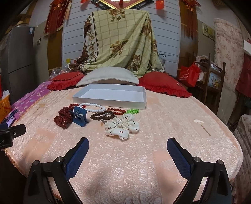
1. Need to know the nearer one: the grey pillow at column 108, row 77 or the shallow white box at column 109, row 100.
The nearer one is the shallow white box.
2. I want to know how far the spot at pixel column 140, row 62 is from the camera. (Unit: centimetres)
About 107cm.
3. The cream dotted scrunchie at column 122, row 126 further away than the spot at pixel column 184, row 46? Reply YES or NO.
NO.
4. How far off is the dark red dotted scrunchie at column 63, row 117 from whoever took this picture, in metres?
Roughly 0.26m.
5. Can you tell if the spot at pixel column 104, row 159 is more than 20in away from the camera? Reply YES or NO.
NO.
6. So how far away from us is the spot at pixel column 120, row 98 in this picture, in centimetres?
It's roughly 46cm from the lens.
